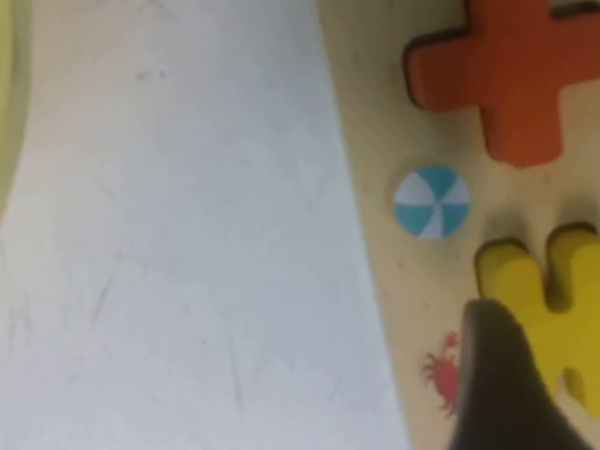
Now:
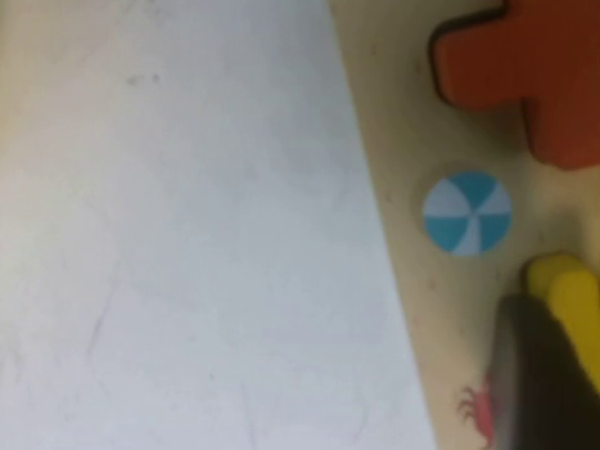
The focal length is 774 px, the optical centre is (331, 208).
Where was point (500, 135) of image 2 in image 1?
[461, 136]
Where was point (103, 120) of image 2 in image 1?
[115, 112]
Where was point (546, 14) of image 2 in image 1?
[503, 35]
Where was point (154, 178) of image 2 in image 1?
[158, 164]
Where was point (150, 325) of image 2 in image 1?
[149, 296]
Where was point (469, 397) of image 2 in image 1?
[431, 362]
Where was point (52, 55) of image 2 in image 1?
[71, 53]
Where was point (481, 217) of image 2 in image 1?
[444, 206]
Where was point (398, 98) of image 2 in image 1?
[376, 101]
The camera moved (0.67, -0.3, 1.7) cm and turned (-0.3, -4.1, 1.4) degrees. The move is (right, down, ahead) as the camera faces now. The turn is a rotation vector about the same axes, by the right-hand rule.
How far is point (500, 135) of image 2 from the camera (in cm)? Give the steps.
Match in image 1: (461, 136)
Lens distortion: small
Without the rotation = (461, 136) rotated by (0.3, 4.1, -1.4) degrees = (517, 127)
Parallax in x = 517 - 500 = 17 px
Pixels from centre = 517 - 331 = 186 px
Depth = (focal length * move right - pixels from centre * move ahead) / parallax = (774 * 0.67 - 186 * 1.7) / 17 = (518.58 - 316.2) / 17 = 202.38 / 17 = 11.9 cm
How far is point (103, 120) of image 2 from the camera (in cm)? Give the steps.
Match in image 1: (115, 112)
Lens distortion: small
Without the rotation = (115, 112) rotated by (0.3, 4.1, -1.4) degrees = (171, 114)
Parallax in x = 171 - 103 = 68 px
Pixels from centre = 171 - 331 = -160 px
Depth = (focal length * move right - pixels from centre * move ahead) / parallax = (774 * 0.67 - (-160) * 1.7) / 68 = (518.58 - (-272)) / 68 = 790.58 / 68 = 11.6 cm
